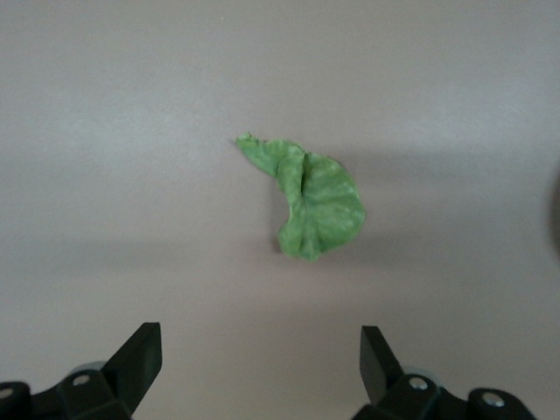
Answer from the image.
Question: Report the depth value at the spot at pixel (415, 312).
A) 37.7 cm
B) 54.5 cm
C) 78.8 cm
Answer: A) 37.7 cm

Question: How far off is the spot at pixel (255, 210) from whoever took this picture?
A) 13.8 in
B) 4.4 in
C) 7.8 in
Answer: A) 13.8 in

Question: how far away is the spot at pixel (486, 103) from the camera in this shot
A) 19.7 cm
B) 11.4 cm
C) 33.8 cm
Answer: C) 33.8 cm

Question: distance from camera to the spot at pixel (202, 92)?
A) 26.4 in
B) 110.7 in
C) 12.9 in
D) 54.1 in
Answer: C) 12.9 in

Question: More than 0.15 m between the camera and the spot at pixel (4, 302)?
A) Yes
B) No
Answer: A) Yes

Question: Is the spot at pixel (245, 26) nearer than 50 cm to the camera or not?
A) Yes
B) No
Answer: A) Yes

